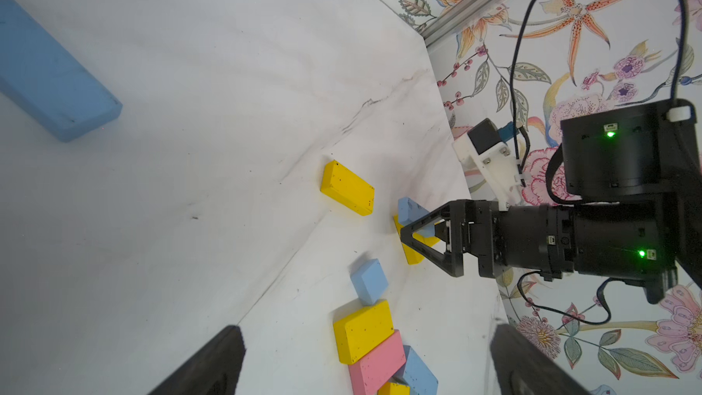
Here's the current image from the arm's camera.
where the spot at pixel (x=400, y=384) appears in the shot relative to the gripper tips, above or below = below
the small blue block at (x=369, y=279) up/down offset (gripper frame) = 9.2 cm down
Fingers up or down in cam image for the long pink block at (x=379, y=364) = down
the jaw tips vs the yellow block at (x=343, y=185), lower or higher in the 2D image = lower
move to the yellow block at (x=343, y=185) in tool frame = 2.6 cm to the left, 2.0 cm down, 16.8 cm forward
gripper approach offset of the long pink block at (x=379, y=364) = 7.8 cm
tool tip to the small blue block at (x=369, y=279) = 15.5 cm
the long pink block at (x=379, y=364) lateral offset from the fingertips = 0.8 cm to the right
